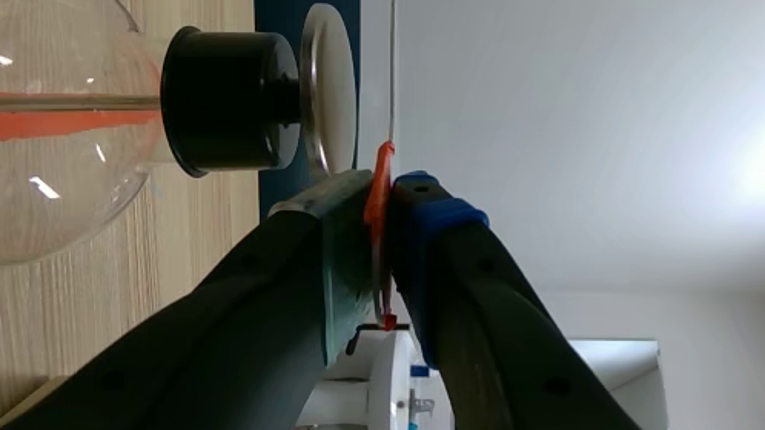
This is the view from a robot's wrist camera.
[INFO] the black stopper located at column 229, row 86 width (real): 0.03 m
